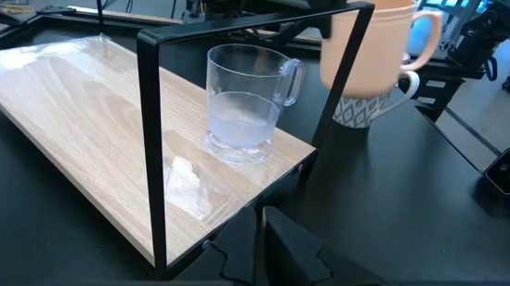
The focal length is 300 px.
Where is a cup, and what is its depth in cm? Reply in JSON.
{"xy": [255, 77], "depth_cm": 23.2}
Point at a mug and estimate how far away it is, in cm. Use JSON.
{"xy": [358, 111], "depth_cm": 42.9}
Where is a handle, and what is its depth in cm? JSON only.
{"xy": [435, 19], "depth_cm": 30.8}
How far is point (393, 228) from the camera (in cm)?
30.2
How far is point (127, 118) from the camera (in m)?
0.317
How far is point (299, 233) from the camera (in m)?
0.082
